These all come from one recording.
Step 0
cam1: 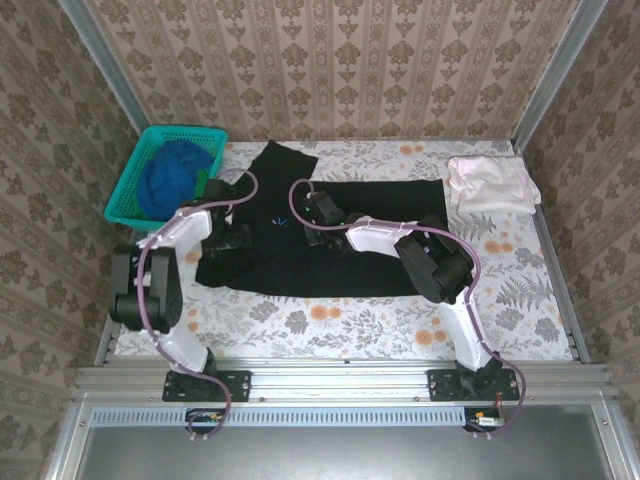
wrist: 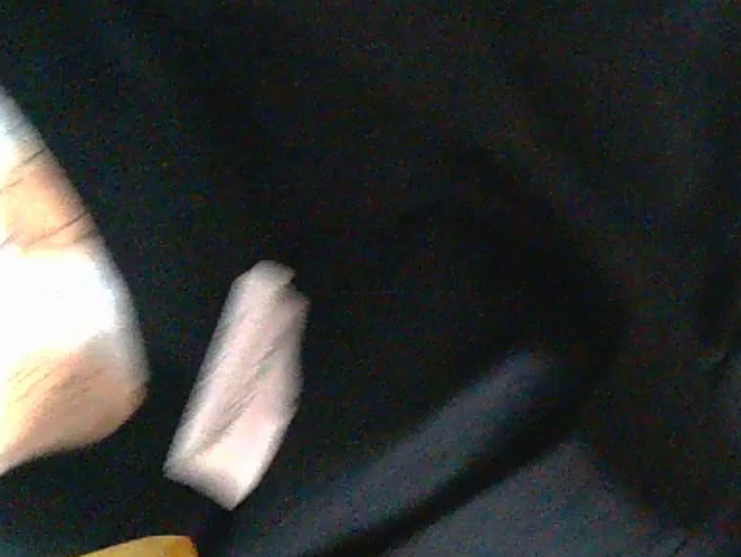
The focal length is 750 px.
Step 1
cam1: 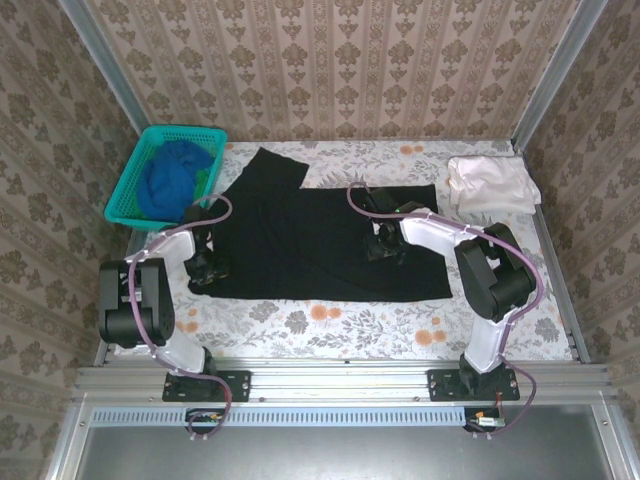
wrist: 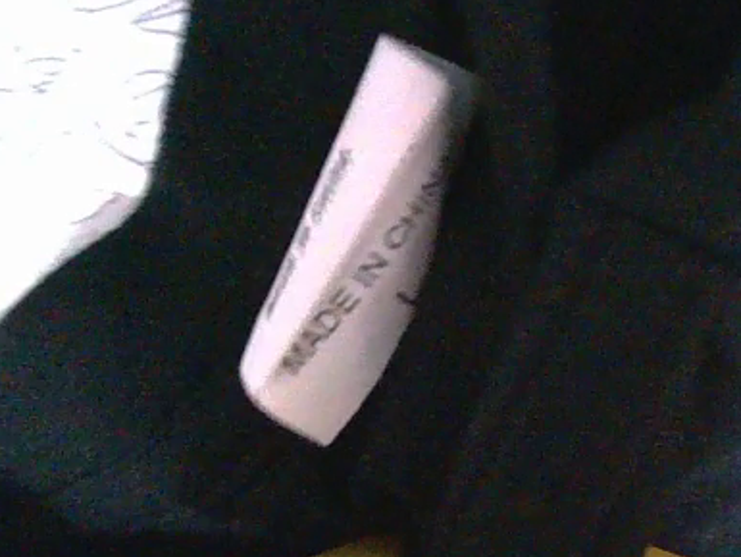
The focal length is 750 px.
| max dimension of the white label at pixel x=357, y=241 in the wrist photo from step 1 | 43 mm. |
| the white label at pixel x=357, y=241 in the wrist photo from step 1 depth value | 78 mm. |
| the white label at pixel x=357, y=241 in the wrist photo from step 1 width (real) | 14 mm. |
